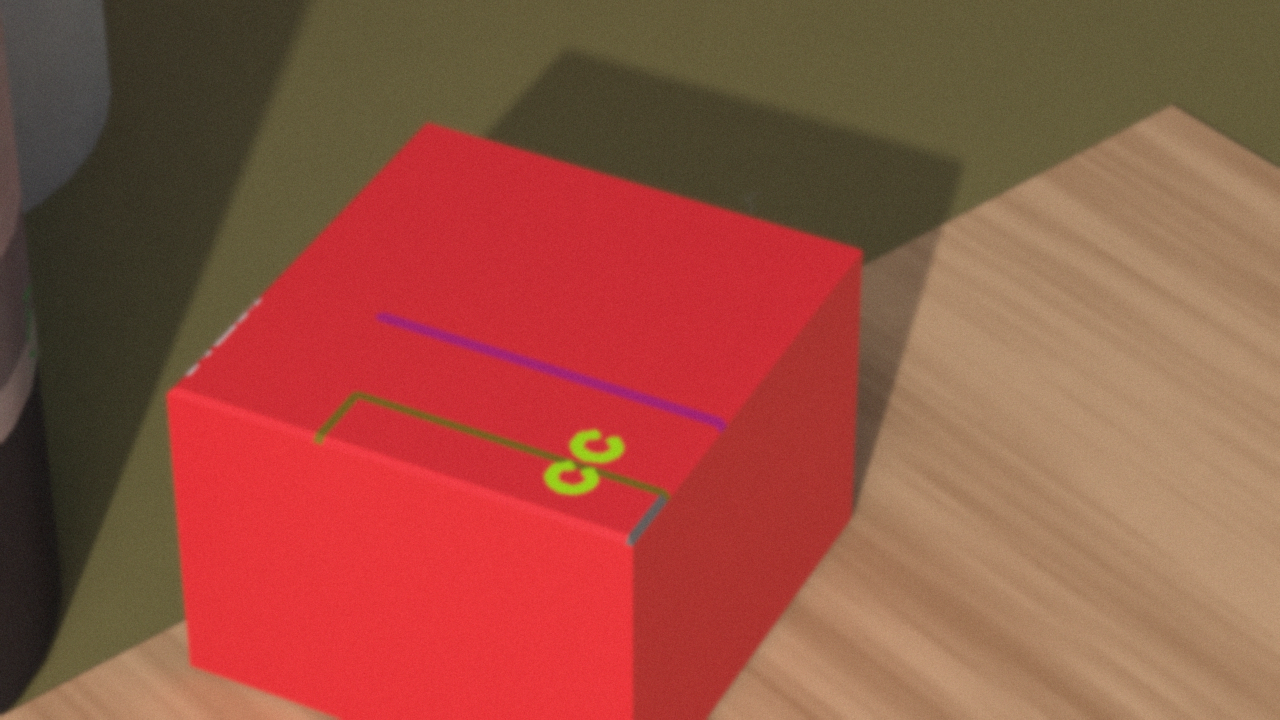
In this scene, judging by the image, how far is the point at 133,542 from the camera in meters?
0.576

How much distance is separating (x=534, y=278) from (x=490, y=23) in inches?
5.59

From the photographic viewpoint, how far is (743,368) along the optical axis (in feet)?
1.732

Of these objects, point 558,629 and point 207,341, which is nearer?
point 558,629

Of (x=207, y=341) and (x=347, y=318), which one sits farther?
(x=207, y=341)

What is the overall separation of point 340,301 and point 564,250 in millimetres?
30

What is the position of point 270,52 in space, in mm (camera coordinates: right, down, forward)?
(-58, -49, 671)

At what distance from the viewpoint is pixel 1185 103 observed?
0.660m

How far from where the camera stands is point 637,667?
51.5 centimetres

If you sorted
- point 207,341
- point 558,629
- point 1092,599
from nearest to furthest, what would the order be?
1. point 558,629
2. point 1092,599
3. point 207,341

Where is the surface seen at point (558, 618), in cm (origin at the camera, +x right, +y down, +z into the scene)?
(-1.0, 3.1, 51.5)

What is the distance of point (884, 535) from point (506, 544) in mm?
80

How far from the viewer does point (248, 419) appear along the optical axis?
1.709ft

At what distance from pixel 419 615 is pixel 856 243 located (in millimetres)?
130

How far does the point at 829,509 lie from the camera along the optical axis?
1.858 ft

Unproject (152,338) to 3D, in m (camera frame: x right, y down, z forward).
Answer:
(-0.070, -0.003, 0.612)

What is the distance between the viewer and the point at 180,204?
0.638m

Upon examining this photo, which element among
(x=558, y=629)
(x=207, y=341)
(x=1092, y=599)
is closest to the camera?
(x=558, y=629)

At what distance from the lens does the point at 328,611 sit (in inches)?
21.02

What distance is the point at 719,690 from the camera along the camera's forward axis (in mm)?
546

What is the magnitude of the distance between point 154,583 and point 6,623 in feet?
0.109

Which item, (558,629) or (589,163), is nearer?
(558,629)
